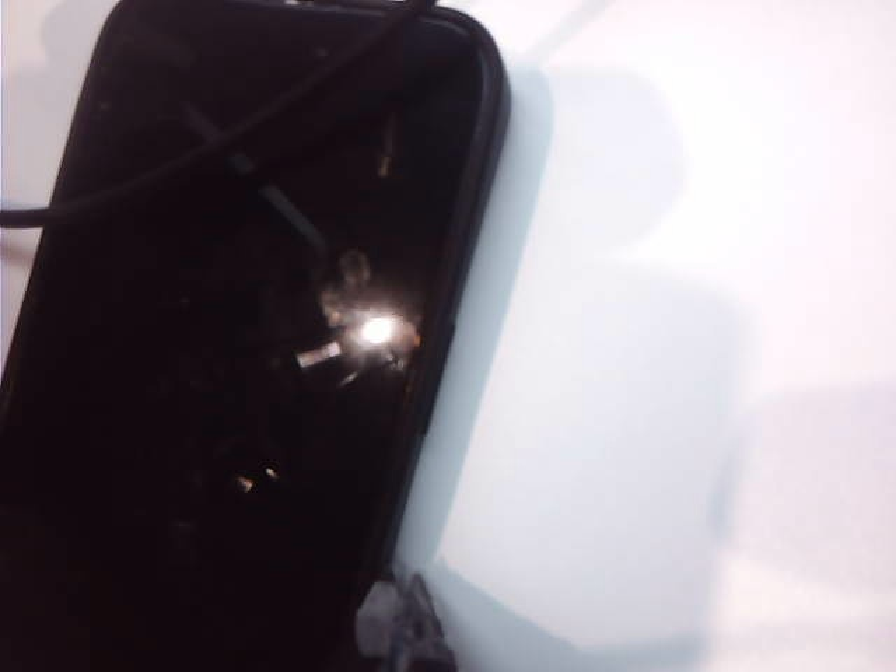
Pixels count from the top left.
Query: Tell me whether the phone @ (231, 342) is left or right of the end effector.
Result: left
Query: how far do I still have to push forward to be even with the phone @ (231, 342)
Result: 31 mm
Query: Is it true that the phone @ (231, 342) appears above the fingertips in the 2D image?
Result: yes
